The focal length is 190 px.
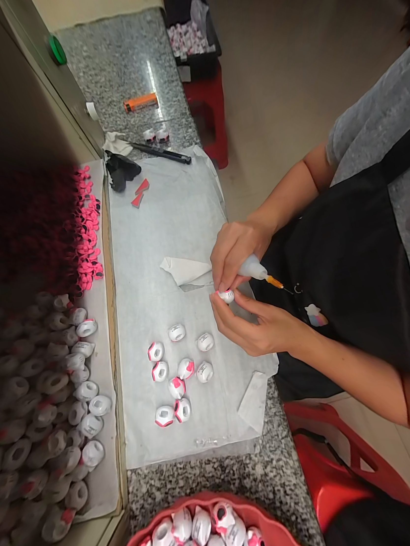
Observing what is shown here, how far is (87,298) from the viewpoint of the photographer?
0.297 m

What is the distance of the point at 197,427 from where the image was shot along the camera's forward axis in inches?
9.95

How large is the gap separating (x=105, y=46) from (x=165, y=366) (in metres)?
0.828

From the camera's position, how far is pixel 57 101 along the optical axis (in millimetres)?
279

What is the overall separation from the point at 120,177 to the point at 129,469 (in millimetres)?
466

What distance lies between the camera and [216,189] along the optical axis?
1.214ft

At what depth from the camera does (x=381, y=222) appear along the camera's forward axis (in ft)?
0.625

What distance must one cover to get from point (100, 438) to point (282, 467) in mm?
238

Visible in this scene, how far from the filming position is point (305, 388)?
38.0 cm

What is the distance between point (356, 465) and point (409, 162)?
0.996 meters

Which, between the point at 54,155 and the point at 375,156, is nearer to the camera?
the point at 375,156

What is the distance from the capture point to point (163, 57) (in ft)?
1.675

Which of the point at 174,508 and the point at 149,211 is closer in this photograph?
the point at 174,508

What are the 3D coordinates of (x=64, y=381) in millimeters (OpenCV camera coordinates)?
(-178, 137, 237)

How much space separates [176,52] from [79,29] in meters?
0.581

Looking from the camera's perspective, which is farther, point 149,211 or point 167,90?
point 167,90

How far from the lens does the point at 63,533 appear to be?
0.636ft

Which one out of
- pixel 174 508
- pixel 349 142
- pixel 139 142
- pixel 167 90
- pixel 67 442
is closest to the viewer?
pixel 174 508

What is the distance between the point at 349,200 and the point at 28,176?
519mm

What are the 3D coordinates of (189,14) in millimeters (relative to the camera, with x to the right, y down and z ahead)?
(-83, -1429, 1032)

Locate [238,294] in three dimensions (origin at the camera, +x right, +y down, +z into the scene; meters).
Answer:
(0.041, 0.027, 0.228)

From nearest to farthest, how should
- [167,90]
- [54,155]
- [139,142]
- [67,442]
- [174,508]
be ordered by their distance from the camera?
[174,508] → [67,442] → [54,155] → [139,142] → [167,90]

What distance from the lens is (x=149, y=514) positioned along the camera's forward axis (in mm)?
231
